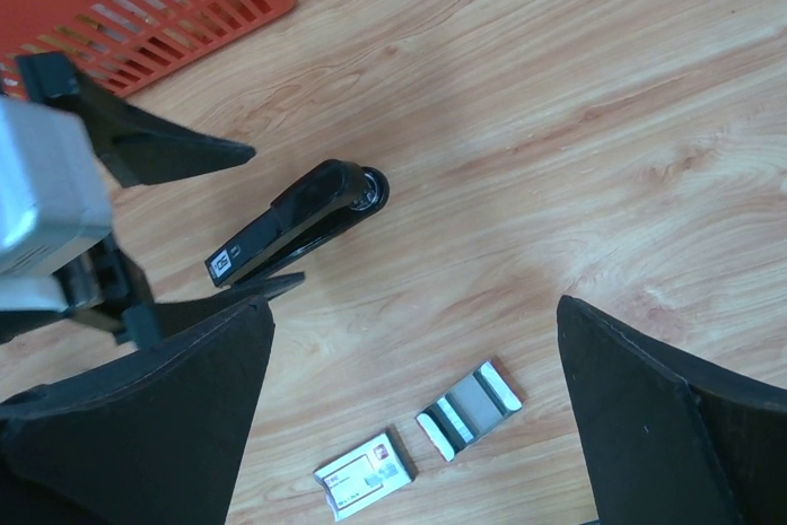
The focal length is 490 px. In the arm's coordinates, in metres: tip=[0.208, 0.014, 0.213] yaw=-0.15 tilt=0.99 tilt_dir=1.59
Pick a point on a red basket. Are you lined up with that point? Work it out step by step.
Red basket: at (131, 31)
Going straight down, the gripper lands at: (487, 300)
Error right in the picture ≈ -0.247 m
Error up in the picture ≈ 0.199 m
Picture right, in the arm's axes = (cos(yaw), sin(yaw)) = (cos(-0.15), sin(-0.15)) = (0.989, -0.149)
Picture up, in the arm's axes = (-sin(yaw), cos(yaw)) = (0.149, 0.989)
Move = error right * picture right + error up * picture up = -0.247 * (0.989, -0.149) + 0.199 * (0.149, 0.989) = (-0.215, 0.234) m
New position = tip + move = (0.208, 0.014) + (-0.215, 0.234) = (-0.007, 0.248) m
Distance to move = sqrt((-0.215)^2 + 0.234^2) = 0.318 m
Lined up (within 0.02 m)? 0.318 >= 0.02, so no
